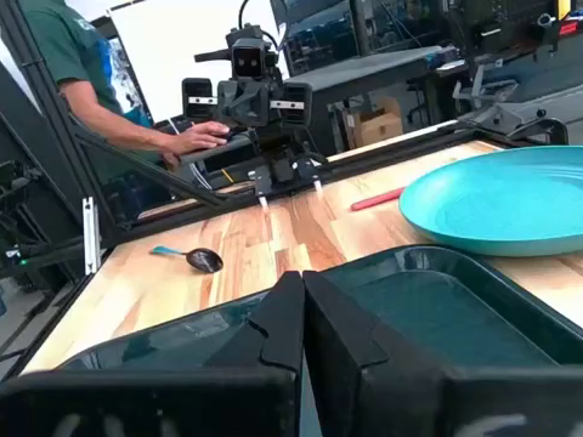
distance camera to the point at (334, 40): 2038 millimetres.
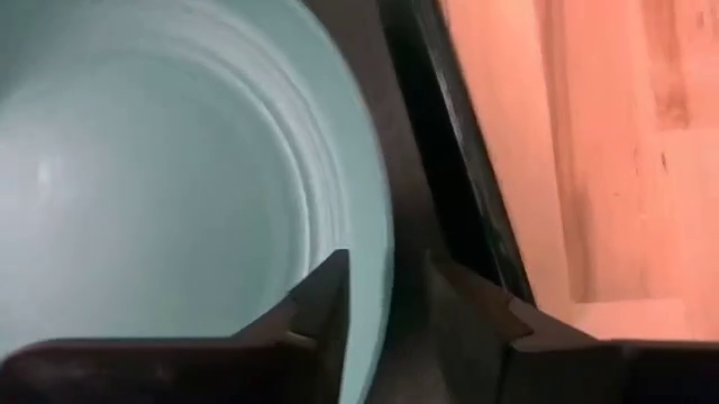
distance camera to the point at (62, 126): 170 millimetres.
